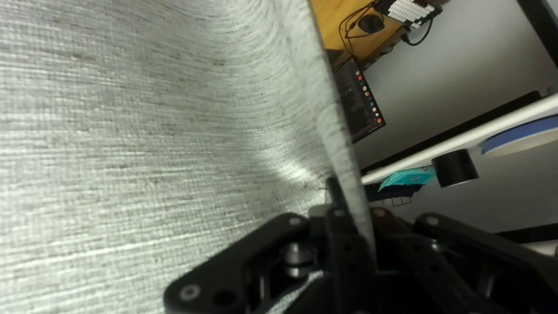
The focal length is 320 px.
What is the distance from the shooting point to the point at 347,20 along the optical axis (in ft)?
4.123

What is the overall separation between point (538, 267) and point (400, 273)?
40 millimetres

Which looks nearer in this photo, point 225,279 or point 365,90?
point 225,279

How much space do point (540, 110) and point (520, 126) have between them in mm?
86

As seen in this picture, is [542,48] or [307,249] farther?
[542,48]

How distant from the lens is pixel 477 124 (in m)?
0.918

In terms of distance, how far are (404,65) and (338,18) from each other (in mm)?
421

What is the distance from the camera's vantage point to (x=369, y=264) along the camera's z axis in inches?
3.59

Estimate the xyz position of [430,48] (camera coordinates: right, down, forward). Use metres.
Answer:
(0.632, -0.461, 1.347)

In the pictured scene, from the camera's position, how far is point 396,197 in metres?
1.446

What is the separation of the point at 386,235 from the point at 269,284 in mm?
45

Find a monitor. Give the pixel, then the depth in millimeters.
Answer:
(355, 100), 1280 millimeters

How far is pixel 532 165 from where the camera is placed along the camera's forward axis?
101.4cm

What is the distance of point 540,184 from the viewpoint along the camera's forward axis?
100.1 cm

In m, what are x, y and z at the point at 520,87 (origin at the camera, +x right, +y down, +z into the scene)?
(0.800, -0.234, 1.066)

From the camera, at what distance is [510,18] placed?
107.8 cm

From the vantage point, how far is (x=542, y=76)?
3.310 ft

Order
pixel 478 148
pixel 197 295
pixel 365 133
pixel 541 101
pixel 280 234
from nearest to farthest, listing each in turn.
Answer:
1. pixel 197 295
2. pixel 280 234
3. pixel 541 101
4. pixel 478 148
5. pixel 365 133
